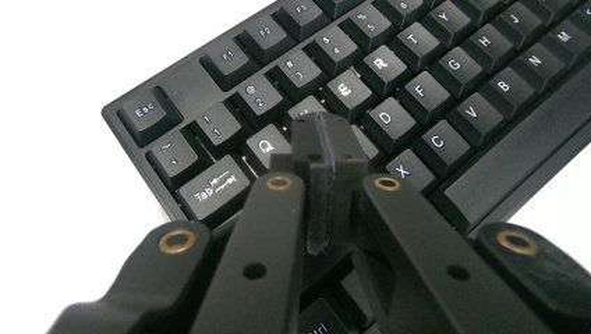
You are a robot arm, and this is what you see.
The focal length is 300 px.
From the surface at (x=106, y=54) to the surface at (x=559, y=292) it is 17.6 cm.
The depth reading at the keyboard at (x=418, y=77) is 11.7 cm.
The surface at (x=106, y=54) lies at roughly 14.0 cm from the camera.
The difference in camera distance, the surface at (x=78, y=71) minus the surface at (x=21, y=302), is 2.8 cm.
